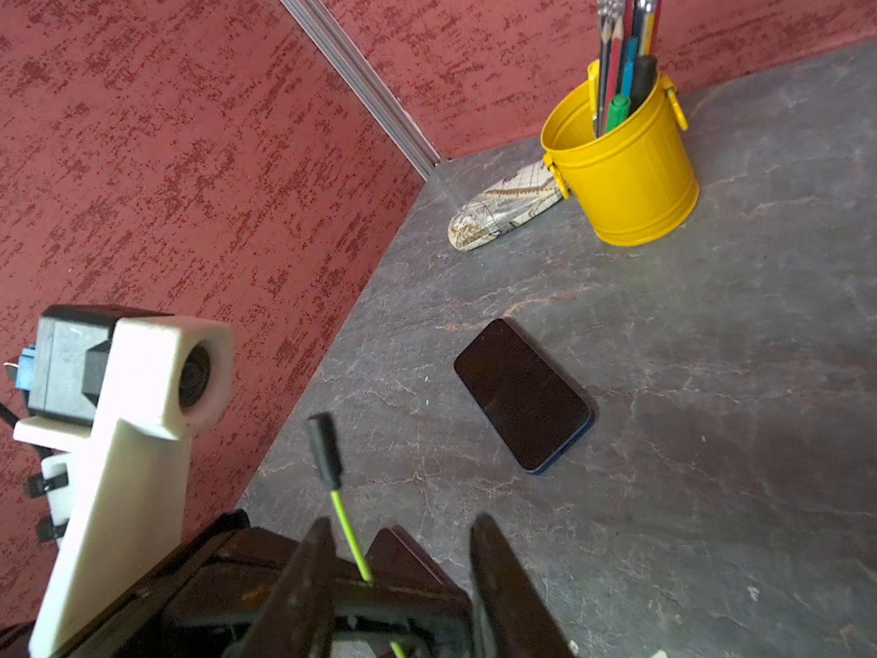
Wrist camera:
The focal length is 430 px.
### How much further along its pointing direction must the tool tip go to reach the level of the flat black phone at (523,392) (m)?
0.242 metres

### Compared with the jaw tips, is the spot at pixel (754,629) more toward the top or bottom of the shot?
Bottom

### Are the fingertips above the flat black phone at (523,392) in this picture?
No

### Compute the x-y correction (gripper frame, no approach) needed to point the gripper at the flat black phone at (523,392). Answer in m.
Right: 0.110 metres / down: 0.148 metres

